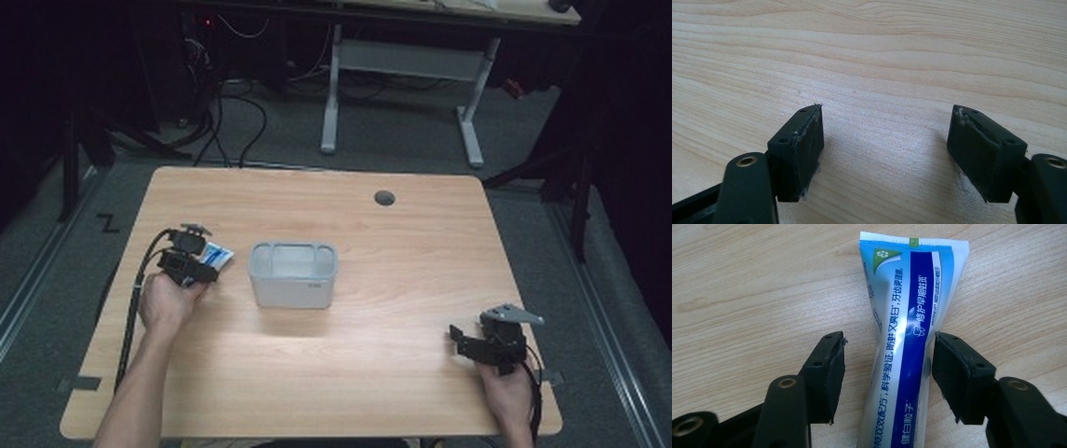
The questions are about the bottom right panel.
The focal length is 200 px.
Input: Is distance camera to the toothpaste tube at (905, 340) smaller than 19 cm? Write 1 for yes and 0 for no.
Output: 1
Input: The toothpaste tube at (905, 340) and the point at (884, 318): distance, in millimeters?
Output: 13 mm
